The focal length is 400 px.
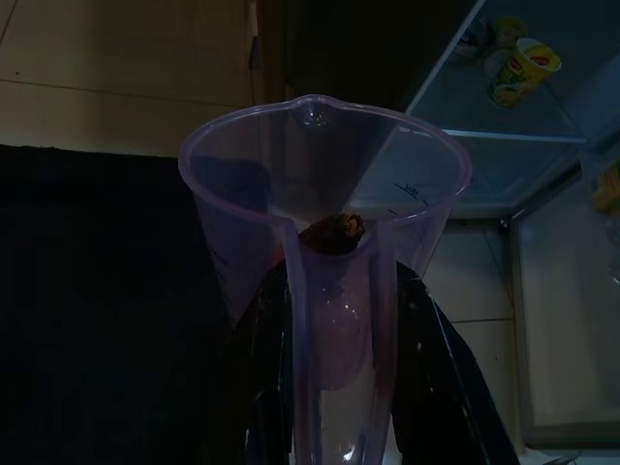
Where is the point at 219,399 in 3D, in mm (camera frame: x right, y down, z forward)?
(-16, 28, 65)

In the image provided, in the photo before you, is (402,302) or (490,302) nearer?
(402,302)

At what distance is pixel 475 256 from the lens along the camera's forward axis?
92.8 centimetres

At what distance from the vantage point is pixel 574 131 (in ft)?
2.485

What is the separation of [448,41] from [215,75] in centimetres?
59.6

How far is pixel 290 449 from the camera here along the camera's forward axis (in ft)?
0.246

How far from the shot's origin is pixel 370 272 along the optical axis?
3.57 inches

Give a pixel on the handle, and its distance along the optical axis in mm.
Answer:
(333, 319), 88 mm

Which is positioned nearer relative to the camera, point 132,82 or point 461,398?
point 461,398

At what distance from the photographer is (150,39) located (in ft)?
2.924

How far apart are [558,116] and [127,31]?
3.097 ft

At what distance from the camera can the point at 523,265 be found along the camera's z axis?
2.946ft

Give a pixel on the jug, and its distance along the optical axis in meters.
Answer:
[333,232], 0.096 meters

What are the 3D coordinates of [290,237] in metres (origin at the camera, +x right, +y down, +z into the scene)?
(-0.006, 0.002, 0.094)

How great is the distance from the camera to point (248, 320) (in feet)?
0.261

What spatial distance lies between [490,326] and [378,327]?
873 millimetres

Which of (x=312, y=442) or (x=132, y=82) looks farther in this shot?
(x=132, y=82)

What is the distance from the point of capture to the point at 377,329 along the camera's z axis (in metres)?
0.083

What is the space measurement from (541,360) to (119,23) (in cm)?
118.7
